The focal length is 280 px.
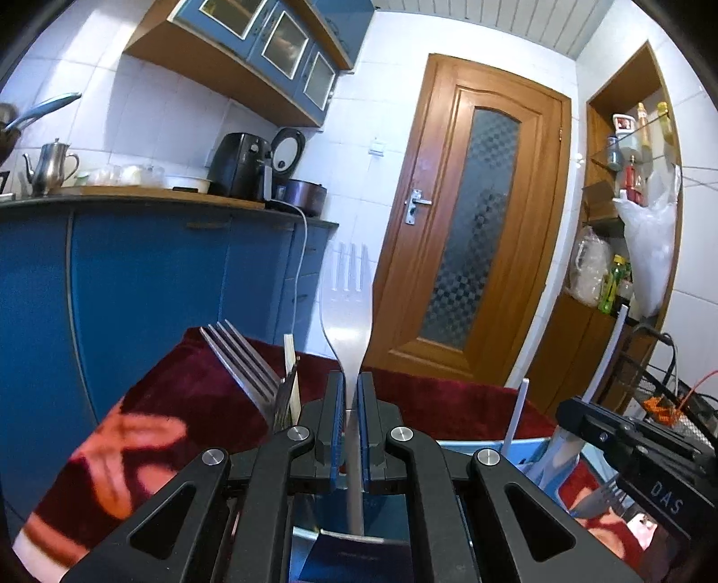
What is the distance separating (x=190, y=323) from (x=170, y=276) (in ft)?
0.525

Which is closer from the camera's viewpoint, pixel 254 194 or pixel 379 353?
pixel 254 194

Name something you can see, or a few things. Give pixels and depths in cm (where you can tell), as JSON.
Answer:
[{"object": "light blue divided holder", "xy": [488, 446]}, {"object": "chopstick", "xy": [291, 372]}, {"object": "steel fork", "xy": [348, 309], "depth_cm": 14.0}]

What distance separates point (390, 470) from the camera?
6.8 centimetres

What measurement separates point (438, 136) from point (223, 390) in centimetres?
140.6

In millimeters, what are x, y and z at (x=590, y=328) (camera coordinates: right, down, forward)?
(845, 76, 716)

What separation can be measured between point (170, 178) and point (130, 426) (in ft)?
2.727

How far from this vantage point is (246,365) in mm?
111

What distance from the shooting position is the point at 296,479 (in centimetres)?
6.5

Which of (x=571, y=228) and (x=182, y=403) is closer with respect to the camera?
(x=182, y=403)

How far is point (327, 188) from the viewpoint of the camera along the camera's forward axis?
54.40 inches

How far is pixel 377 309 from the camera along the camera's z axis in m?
1.422

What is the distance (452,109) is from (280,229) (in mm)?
1070

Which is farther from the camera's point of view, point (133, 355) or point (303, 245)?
point (303, 245)

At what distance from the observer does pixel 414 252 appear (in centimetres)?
131.3

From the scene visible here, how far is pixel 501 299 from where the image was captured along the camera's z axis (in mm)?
1249

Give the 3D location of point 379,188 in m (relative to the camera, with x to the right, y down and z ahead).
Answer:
(0.134, -0.602, 1.313)

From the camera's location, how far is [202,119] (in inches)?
34.04
